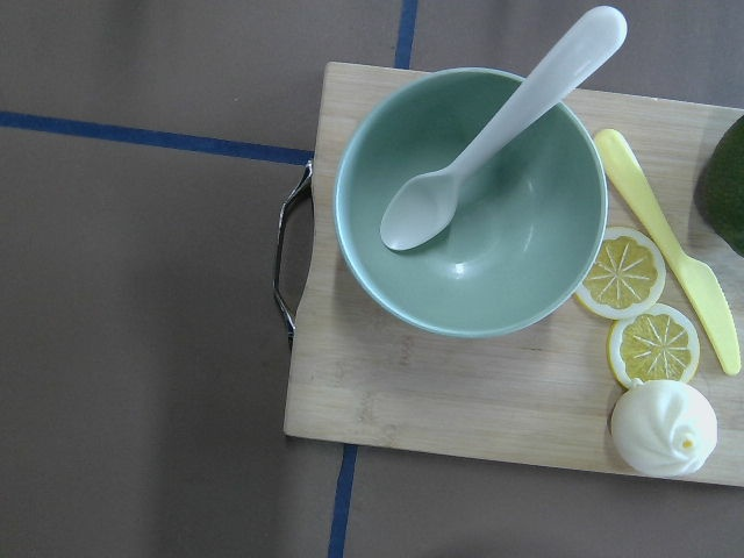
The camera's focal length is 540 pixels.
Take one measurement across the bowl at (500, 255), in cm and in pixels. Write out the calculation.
Physical size ≈ 13.6 cm
Edges: (355, 134), (585, 274)
Size in the image = √((585 - 355)² + (274 - 134)²) = 269 px
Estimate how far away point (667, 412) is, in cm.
31.1
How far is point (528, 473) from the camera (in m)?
0.35
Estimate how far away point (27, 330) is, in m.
0.35
